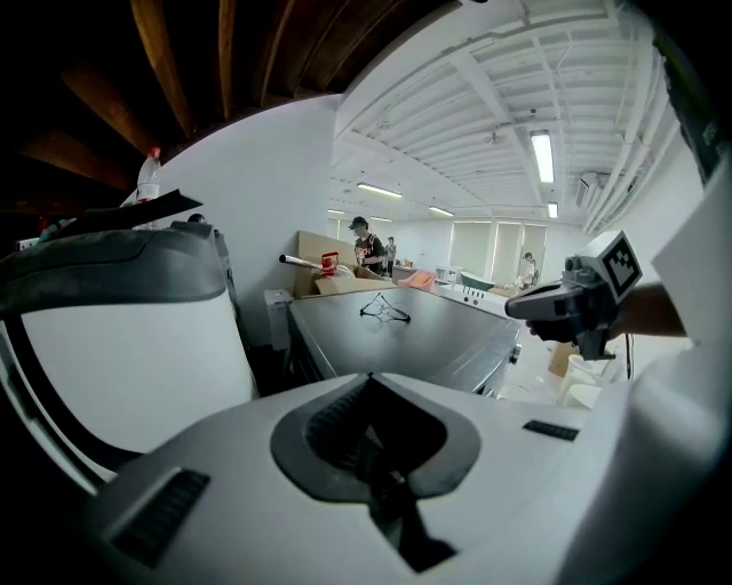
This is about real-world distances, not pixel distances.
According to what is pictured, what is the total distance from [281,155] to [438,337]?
5.324 ft

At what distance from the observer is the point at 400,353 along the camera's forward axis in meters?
0.31

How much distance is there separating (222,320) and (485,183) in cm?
443.5

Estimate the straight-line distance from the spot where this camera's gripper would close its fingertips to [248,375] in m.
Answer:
0.34

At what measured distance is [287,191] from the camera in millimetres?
1231

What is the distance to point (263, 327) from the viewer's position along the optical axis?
1.41m

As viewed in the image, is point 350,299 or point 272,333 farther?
point 272,333

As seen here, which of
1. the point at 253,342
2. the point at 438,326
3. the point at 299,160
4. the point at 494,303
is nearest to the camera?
the point at 438,326

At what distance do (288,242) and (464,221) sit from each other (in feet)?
21.02

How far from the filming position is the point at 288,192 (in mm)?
1239

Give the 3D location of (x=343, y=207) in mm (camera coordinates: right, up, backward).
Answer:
(-750, 2872, -5608)

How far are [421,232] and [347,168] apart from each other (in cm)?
423.2

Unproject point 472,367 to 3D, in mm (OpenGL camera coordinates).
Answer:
(195, -141, -267)

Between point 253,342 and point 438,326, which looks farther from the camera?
point 253,342

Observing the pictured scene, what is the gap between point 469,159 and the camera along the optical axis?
214.9 cm

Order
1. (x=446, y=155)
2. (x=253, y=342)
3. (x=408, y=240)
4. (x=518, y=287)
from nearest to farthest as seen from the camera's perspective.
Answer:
(x=253, y=342)
(x=446, y=155)
(x=518, y=287)
(x=408, y=240)

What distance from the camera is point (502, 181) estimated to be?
249.0 centimetres

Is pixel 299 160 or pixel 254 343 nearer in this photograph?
pixel 299 160

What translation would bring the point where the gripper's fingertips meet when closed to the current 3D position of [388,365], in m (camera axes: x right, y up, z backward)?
(0.031, -0.075, -0.166)

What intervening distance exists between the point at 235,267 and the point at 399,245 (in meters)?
6.73

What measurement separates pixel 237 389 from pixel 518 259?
264.07 inches

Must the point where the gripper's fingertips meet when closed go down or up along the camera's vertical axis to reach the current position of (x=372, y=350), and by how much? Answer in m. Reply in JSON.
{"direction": "down", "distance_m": 0.063}

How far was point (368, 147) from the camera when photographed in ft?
6.87

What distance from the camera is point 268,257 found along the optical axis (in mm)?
1294

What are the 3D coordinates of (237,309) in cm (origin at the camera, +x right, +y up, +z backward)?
(-84.4, -12.8, -97.9)

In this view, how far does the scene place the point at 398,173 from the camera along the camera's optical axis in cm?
316.2

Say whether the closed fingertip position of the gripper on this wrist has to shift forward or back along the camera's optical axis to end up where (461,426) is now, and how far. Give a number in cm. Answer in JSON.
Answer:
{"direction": "back", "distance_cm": 6.5}
